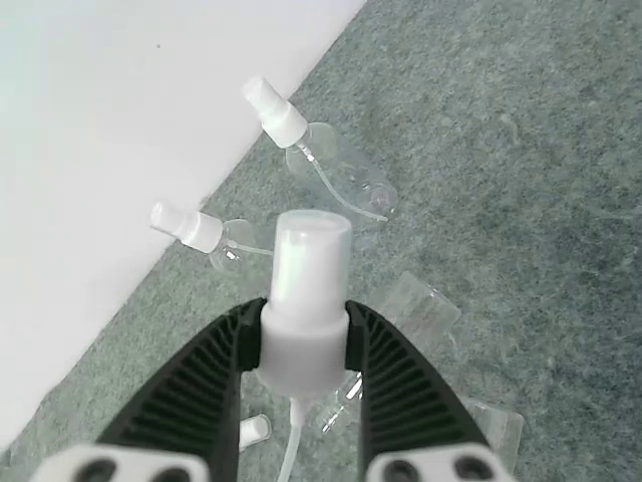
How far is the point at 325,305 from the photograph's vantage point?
0.399ft

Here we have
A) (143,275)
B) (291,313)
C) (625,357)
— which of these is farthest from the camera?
(143,275)

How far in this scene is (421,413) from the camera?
90mm

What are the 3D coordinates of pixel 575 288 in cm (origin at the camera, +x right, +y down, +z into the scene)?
(12.6, 2.4, 22.1)

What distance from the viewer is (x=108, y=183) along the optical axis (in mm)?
415

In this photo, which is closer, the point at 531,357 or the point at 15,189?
the point at 531,357

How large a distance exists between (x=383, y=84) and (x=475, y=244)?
168mm

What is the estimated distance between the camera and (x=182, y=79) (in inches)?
15.60

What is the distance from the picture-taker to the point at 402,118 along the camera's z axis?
0.34 m

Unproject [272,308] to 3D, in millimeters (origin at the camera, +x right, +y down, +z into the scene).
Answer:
(-12, 19, 126)

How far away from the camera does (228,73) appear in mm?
414

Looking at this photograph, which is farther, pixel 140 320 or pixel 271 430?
pixel 140 320

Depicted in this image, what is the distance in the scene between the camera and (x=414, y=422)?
0.290 ft

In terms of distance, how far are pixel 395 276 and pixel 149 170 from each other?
0.26m

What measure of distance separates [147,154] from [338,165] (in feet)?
0.78

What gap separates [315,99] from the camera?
40.9 cm

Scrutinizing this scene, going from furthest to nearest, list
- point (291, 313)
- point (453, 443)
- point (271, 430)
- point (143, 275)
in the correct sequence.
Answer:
point (143, 275)
point (271, 430)
point (291, 313)
point (453, 443)

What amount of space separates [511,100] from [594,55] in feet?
0.16

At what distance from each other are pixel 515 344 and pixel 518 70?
17.3 centimetres

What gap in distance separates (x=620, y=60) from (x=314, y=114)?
0.23 meters

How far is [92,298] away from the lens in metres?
0.48

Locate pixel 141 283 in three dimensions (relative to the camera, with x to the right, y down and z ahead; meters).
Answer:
(-0.191, 0.048, 0.499)

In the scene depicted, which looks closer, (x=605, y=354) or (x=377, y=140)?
(x=605, y=354)
